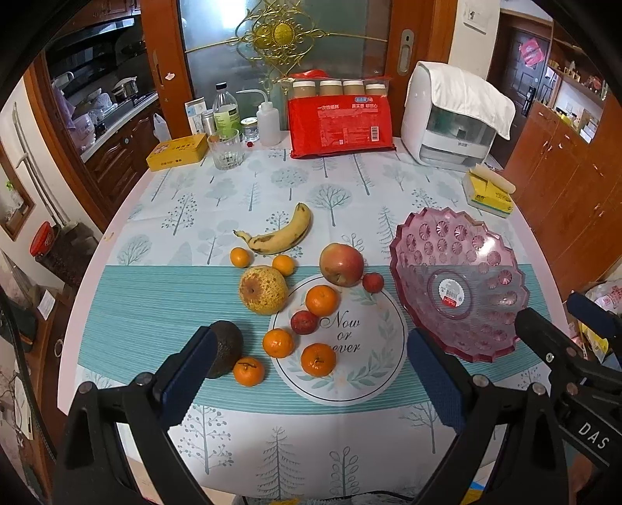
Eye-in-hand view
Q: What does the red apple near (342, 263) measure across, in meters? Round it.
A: about 0.06 meters
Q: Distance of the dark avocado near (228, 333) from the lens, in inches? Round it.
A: about 11 inches
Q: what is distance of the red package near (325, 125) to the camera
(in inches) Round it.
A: about 20 inches
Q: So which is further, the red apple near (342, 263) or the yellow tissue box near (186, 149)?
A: the yellow tissue box
